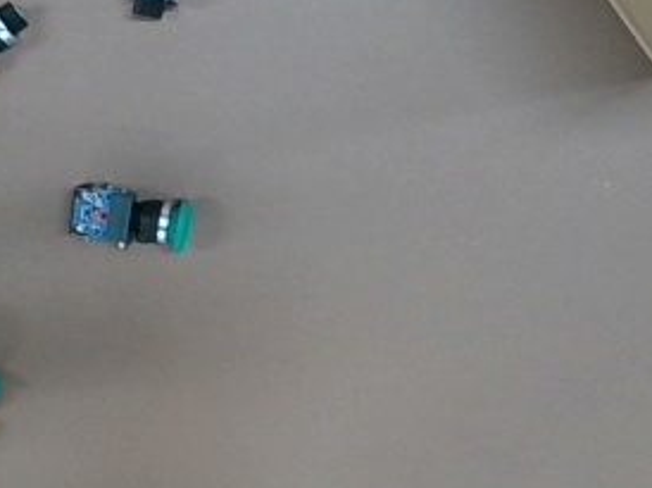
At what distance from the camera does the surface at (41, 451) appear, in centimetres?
Looks like 66.8 cm.
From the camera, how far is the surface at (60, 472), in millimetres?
Depth: 674 mm.
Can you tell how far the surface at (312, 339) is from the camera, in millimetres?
About 668 mm.
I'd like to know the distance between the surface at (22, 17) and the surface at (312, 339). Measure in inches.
About 11.8 in, straight-line.
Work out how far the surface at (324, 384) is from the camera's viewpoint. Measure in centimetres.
Approximately 67.6 cm.
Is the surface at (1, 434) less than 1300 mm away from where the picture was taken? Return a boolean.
True
